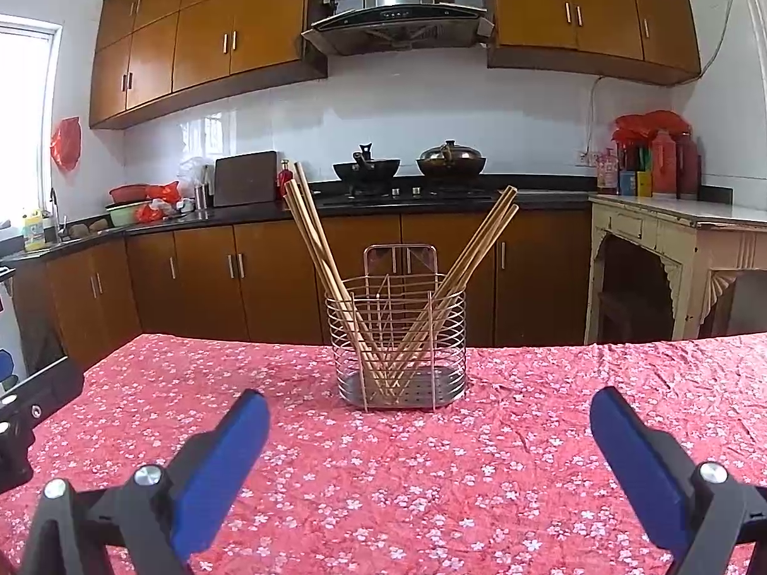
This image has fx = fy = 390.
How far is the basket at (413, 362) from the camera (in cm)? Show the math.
True size ≈ 14.5 cm
Opposite edges: (330, 328), (465, 326)
Apparent size = √((465 − 330)² + (328 − 326)²) = 135 px
Depth = focal length × true size / apparent size = 390 × 14.5 / 135 = 41.9 cm
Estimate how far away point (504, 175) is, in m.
1.98
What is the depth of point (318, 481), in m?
0.30
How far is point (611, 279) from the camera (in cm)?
144.6
